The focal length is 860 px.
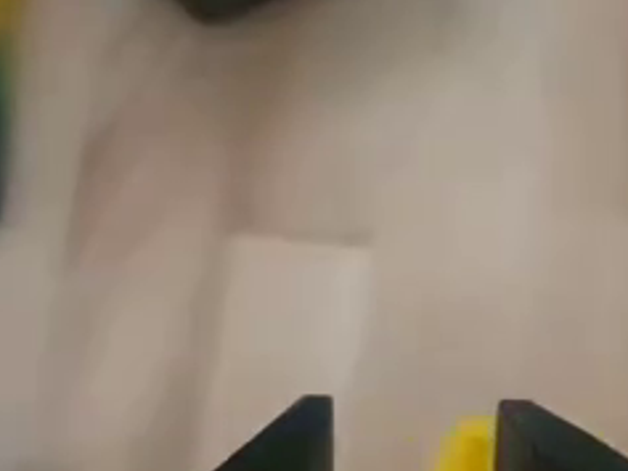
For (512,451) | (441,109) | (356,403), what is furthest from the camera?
(441,109)

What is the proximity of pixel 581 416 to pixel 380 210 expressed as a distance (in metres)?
0.083

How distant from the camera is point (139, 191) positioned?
266 millimetres

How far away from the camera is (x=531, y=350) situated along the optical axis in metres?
0.241

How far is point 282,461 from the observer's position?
0.271ft

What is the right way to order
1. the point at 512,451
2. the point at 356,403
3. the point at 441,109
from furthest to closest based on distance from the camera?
the point at 441,109 → the point at 356,403 → the point at 512,451

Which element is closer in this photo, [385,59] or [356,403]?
[356,403]

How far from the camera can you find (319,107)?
268 mm

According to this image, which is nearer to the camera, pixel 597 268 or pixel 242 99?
pixel 597 268

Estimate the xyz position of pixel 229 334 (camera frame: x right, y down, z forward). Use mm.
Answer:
(-24, 29, 251)

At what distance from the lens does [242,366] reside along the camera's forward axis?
24.9 cm

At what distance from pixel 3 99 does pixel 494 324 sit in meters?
0.165

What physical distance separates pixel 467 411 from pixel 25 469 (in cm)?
12.8

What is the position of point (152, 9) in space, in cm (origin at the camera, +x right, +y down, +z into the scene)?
(-5.1, -7.2, 28.2)

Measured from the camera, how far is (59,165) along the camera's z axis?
271 millimetres

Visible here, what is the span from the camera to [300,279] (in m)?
0.254

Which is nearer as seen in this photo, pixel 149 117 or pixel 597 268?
pixel 597 268

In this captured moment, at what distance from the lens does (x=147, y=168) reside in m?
0.268

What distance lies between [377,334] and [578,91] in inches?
3.79

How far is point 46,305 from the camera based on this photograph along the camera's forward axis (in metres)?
0.260

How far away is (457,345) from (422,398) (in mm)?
18

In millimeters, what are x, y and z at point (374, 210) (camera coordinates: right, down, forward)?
(18, -7, 257)

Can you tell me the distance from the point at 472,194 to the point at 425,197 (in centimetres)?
1.4
